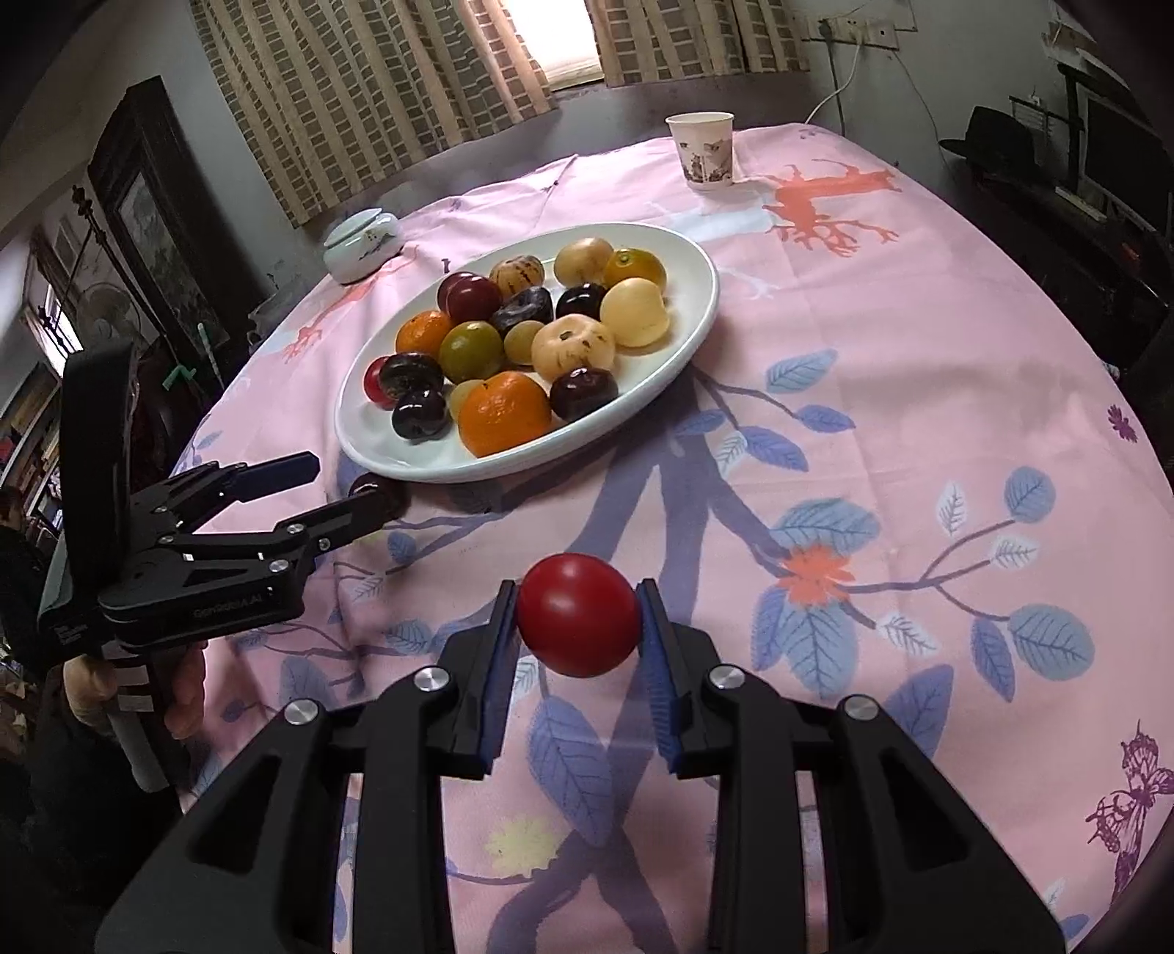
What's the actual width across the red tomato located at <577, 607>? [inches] Around 1.3 inches
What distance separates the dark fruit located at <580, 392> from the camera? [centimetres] Around 19.8 centimetres
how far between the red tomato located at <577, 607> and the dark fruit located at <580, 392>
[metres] Around 0.117 metres
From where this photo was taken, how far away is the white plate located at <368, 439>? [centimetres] Around 25.6 centimetres
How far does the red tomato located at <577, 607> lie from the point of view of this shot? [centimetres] Around 10.3 centimetres
